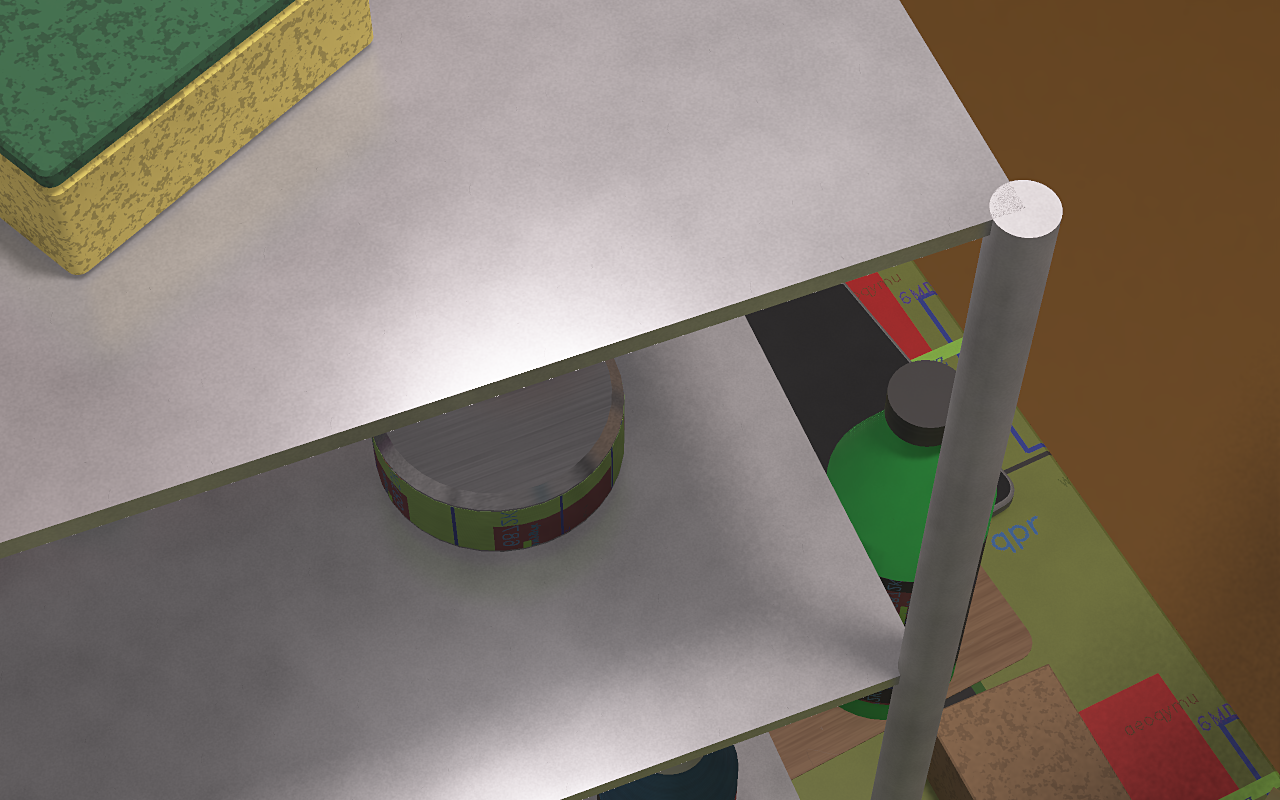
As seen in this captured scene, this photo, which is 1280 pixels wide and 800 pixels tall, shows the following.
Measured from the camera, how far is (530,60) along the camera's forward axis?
0.62m

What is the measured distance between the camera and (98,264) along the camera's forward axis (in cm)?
58.6

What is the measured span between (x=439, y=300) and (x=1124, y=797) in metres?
0.52

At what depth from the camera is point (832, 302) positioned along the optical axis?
1.17 metres

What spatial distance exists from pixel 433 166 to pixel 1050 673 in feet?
1.67

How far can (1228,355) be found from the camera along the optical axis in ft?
7.06

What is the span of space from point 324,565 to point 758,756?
11.49 inches

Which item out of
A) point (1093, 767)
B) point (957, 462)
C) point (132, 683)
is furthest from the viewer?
point (1093, 767)

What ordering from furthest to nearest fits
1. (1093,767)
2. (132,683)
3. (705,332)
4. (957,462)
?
1. (1093,767)
2. (705,332)
3. (132,683)
4. (957,462)

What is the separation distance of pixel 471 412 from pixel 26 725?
0.570 ft

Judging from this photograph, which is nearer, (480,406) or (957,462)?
(957,462)

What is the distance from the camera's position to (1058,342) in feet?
7.08

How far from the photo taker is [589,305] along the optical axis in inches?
22.84

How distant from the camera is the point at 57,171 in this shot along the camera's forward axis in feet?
1.81

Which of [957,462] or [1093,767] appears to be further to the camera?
[1093,767]

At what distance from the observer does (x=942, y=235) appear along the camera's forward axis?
592 mm

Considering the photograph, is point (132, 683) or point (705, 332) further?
point (705, 332)

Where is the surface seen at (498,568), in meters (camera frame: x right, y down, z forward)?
(-0.047, 0.056, 0.819)

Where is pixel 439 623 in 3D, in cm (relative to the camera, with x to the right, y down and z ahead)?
(-6.6, 7.3, 80.8)

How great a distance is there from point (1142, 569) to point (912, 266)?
908mm

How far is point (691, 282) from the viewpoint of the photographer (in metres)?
0.58

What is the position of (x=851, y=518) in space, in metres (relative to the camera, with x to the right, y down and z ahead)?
(0.081, 0.046, 0.948)

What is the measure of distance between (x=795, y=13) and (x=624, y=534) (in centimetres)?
24.7
